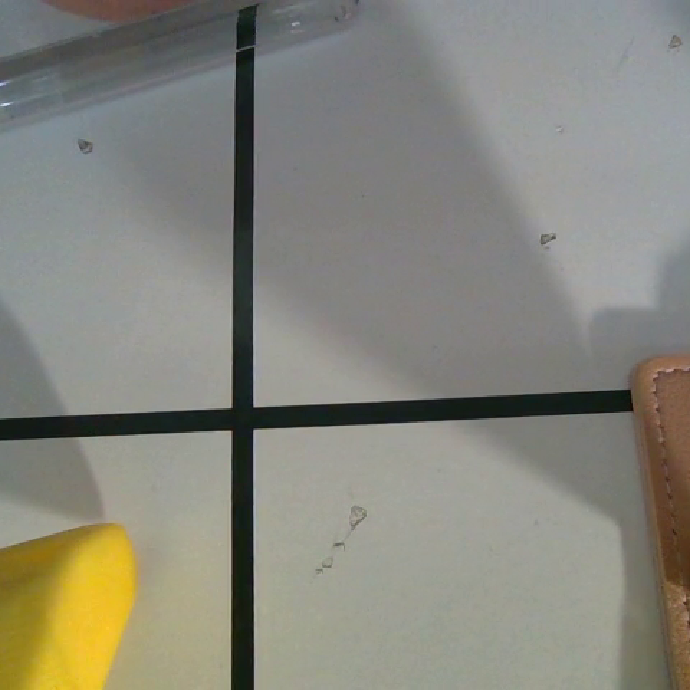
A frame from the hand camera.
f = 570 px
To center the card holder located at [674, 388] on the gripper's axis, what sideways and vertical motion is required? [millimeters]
Shift 46 millimeters to the right and 21 millimeters up.
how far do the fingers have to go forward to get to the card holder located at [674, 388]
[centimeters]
Roughly 1.8 centimeters ahead of the tips.
